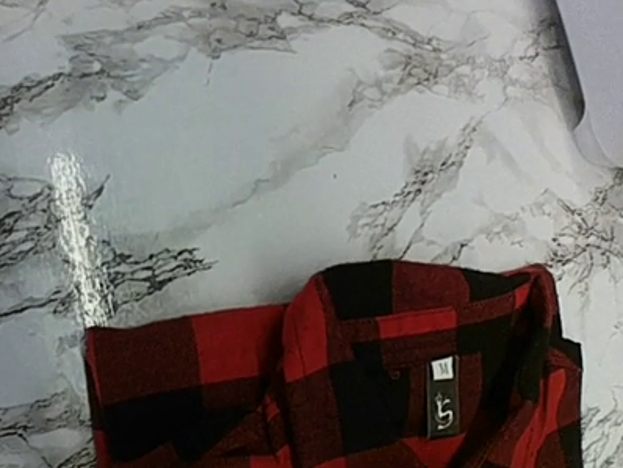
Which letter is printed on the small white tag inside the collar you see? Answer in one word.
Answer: M
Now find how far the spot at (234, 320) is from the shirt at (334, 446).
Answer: 64 mm
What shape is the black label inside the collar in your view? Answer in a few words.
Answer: A tall, narrow rectangle
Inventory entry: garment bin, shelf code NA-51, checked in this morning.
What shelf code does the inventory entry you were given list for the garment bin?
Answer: The garment bin's shelf code is NA-51.
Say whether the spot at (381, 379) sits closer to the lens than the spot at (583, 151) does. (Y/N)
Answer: Y
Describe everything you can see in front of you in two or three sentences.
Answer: A red and black checked shirt lies at the bottom of the view, with its collar and neck labels showing. It rests on a white surface with grey marble-like veins, and a bright streak of reflected light shows on the left. A plain pale grey area is visible at the upper right.
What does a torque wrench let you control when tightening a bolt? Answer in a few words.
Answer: The tightening torque applied
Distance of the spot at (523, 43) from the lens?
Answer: 366 mm
